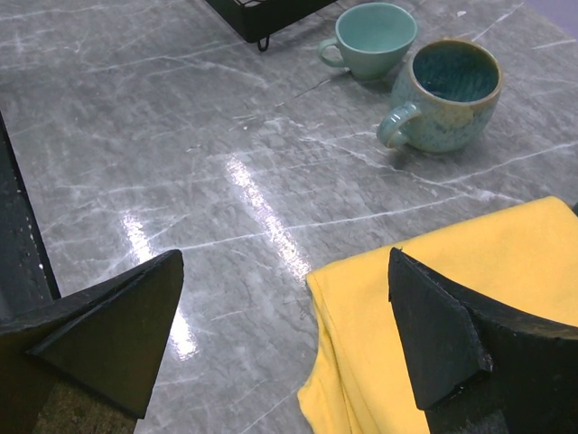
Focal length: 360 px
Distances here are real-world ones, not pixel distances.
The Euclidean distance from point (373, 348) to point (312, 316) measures 6.5 centimetres.
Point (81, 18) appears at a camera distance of 52.5 centimetres.
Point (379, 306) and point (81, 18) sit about 58.4 centimetres from each other.
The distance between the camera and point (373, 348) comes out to 29.7 centimetres.
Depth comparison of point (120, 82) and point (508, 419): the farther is point (120, 82).
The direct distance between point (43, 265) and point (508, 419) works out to 42.4 centimetres.
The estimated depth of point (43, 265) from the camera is 36.5 centimetres.
